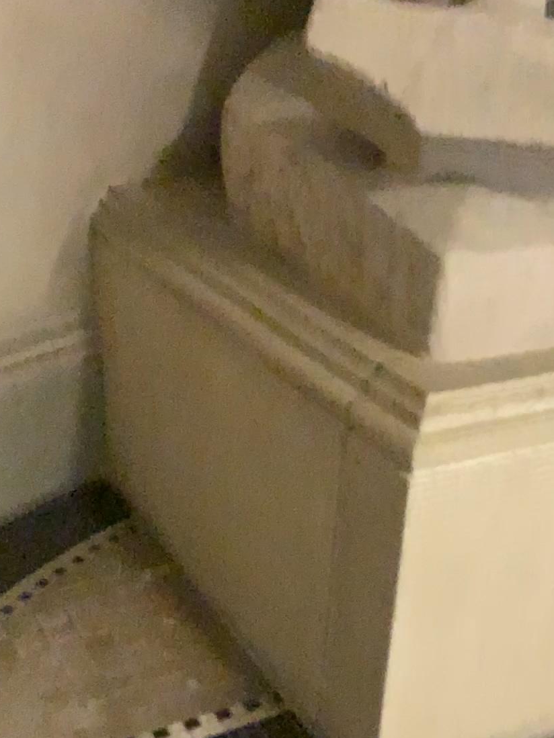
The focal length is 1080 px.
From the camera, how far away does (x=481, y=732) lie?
1313mm

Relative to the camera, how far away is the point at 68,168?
71.1 inches

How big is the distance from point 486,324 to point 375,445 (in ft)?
0.63

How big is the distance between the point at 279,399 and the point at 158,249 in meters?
0.44

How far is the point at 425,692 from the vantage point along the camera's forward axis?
4.04 ft

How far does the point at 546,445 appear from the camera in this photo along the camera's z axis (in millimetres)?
1177

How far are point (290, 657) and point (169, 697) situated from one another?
173 mm

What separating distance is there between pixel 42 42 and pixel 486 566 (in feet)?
3.46

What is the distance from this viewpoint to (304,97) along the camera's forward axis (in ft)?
4.93

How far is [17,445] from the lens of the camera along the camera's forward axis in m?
1.83

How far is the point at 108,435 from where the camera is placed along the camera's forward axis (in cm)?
192

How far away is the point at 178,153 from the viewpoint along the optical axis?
1948mm

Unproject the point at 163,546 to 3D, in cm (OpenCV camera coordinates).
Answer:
(-18, 29, 175)

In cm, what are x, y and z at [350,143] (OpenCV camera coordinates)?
(9, -28, 136)

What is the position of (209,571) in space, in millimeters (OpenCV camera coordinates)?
(-100, 299, 1592)

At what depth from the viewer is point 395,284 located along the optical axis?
3.99ft

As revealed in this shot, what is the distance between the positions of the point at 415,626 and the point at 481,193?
1.59ft
